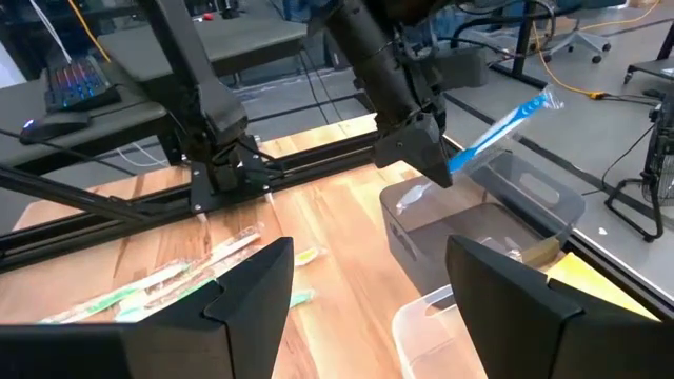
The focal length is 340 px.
fingertips → the bin near 495,211: 41.7 cm
